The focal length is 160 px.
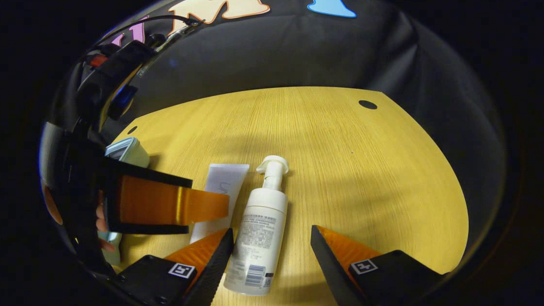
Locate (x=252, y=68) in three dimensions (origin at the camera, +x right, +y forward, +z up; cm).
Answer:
(-7.0, 47.8, 34.6)

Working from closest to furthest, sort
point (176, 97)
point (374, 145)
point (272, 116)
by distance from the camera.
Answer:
point (374, 145) < point (272, 116) < point (176, 97)

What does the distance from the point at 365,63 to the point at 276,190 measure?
633 mm

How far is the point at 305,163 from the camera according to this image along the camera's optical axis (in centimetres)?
22.5

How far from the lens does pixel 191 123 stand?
391 mm

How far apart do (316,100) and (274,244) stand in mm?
396

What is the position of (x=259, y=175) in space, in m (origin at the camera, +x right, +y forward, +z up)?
(-0.018, 0.218, -0.035)

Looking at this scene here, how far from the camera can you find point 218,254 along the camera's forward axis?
8.5cm

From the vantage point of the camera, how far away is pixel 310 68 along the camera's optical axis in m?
0.48

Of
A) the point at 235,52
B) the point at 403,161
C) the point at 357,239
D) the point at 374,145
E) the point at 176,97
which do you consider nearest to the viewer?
the point at 357,239

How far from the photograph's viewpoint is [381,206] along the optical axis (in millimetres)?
152

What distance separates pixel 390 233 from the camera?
0.12 metres

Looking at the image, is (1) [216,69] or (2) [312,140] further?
(1) [216,69]

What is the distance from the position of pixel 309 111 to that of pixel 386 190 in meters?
0.25

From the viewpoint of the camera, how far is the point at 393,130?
26.0 centimetres

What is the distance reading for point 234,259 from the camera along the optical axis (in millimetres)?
102

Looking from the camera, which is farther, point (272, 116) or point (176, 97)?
point (176, 97)

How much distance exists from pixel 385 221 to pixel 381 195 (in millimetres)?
42

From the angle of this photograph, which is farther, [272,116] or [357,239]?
[272,116]

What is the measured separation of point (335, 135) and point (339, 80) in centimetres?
39.6

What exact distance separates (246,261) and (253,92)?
20.76 inches

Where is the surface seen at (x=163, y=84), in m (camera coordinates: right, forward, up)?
(-0.460, 0.480, 0.347)

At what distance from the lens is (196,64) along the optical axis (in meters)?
0.44
